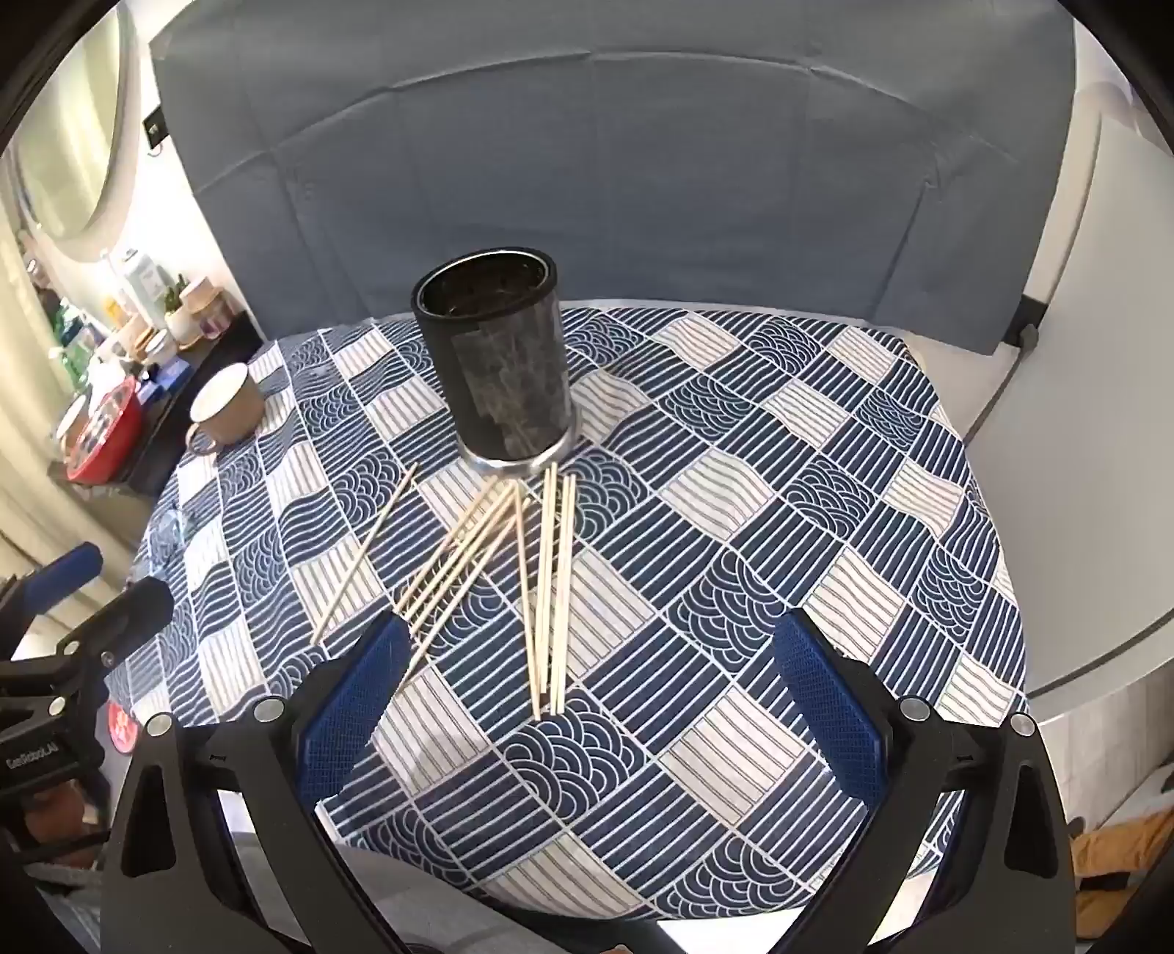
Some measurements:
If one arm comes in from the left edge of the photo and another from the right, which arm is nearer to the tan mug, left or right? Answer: left
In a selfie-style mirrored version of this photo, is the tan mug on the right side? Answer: yes
